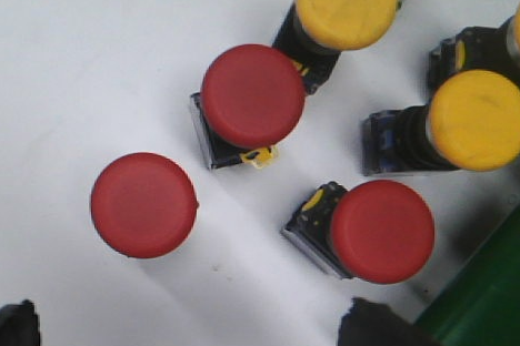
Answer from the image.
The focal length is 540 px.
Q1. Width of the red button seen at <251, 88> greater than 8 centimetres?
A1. Nope

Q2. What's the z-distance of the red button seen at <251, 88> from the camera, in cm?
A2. 19.9

